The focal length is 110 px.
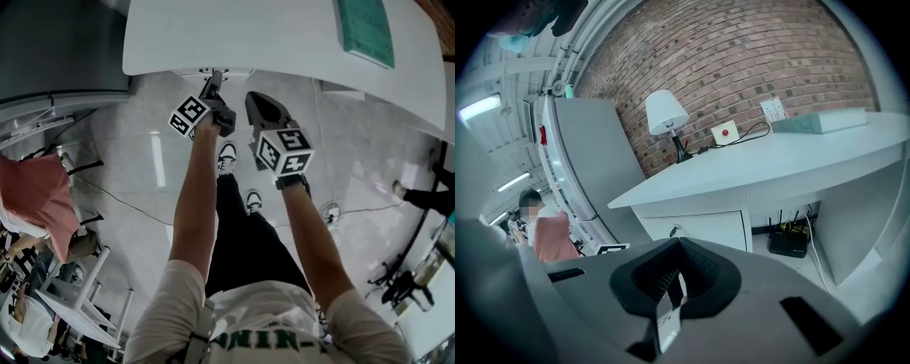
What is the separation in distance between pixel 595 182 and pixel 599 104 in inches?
22.98

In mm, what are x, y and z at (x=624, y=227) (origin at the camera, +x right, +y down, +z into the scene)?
(-354, 268, 585)

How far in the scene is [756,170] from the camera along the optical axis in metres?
0.093

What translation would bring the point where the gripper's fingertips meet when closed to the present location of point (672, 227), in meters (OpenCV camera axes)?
(-0.018, 0.058, 0.158)

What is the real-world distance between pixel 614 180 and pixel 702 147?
1.904 feet

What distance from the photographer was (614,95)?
68.5 centimetres

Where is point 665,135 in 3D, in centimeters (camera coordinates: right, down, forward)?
(-12.0, -33.5, 69.7)

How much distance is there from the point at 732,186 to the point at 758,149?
12.7 centimetres

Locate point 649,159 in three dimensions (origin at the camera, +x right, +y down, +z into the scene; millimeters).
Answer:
(-266, -198, 834)

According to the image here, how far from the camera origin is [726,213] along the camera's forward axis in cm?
18.6

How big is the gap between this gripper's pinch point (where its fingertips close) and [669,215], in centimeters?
14.3

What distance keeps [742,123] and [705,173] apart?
54.2 centimetres

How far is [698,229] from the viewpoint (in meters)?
0.232

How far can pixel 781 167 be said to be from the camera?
0.077m

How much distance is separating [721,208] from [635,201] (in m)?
0.158

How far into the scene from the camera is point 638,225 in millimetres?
674

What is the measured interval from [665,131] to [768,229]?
92.6 centimetres

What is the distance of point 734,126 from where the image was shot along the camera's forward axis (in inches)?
16.62

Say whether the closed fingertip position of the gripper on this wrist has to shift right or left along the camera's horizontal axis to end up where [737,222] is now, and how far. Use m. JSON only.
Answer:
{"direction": "right", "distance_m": 0.111}

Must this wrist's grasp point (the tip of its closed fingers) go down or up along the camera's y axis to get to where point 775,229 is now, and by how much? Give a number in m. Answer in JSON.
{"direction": "down", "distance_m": 0.265}

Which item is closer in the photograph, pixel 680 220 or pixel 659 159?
pixel 680 220

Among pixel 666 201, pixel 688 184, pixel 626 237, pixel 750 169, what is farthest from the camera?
pixel 626 237

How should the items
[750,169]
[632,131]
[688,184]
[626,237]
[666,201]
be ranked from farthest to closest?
[632,131], [626,237], [666,201], [688,184], [750,169]

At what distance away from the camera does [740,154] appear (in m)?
0.179

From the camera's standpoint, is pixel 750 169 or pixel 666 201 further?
pixel 666 201

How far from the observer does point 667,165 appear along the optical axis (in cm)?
79.1

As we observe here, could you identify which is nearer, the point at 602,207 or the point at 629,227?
the point at 602,207
